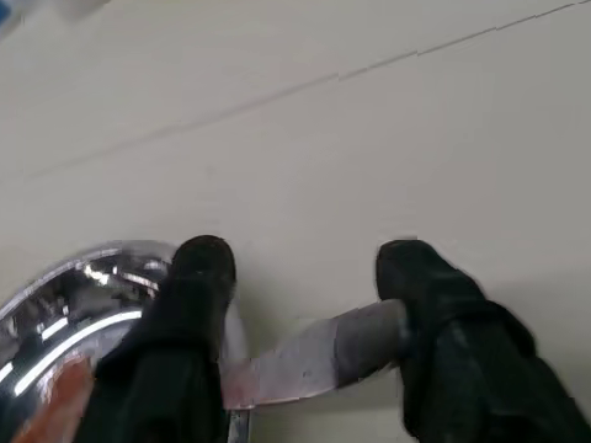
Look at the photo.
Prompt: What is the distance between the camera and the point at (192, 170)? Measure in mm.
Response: 241 mm

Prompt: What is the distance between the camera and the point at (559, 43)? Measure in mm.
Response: 194 mm

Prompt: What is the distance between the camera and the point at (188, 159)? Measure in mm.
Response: 249 mm

